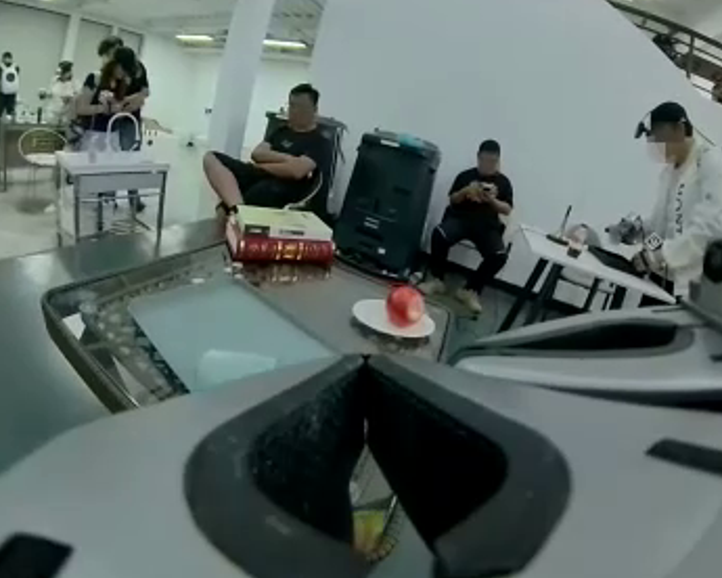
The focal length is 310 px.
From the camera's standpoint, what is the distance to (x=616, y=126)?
1902mm

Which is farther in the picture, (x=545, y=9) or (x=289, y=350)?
(x=545, y=9)

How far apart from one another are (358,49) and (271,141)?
1.501m

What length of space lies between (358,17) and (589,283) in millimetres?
3068

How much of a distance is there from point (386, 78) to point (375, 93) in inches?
6.55

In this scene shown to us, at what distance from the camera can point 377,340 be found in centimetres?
63.3

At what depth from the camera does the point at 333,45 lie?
8.016ft

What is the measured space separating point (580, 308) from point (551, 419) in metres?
2.960

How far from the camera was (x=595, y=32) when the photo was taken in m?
1.655

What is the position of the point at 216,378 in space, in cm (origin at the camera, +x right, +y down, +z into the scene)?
(-18.1, 11.9, 39.1)

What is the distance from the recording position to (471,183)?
232.1cm

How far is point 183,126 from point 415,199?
4.667 m

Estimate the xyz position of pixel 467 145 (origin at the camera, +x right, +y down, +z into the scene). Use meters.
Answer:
(0.914, -1.166, 2.378)

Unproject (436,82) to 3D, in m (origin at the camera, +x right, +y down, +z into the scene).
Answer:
(0.670, -1.728, 2.270)

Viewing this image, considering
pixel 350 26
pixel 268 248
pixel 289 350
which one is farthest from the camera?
pixel 350 26

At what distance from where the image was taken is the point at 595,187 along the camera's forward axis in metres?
2.138

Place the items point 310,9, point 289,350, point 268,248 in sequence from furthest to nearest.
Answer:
1. point 310,9
2. point 268,248
3. point 289,350

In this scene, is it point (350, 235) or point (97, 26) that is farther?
point (97, 26)

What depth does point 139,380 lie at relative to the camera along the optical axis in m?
0.382

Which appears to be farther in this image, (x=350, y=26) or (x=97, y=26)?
(x=97, y=26)

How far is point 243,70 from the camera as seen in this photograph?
203.0 centimetres

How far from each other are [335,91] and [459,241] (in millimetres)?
1848

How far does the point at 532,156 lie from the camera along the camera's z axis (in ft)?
7.321
